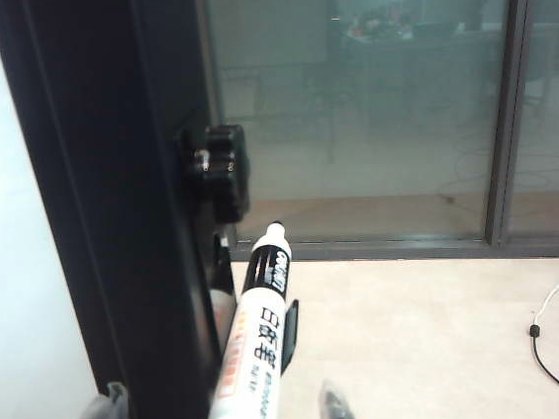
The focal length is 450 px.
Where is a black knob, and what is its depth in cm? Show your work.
Position in the image: (222, 165)
Edges: (221, 125), (221, 222)
Size in the image = 222 − 125 = 97 px
Actual size ≈ 2.1 cm
Depth = focal length × actual size ÷ size in the image = 450 × 2.1 ÷ 97 = 9.7 cm
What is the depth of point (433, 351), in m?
1.368
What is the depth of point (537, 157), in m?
1.652
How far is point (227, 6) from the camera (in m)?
1.563
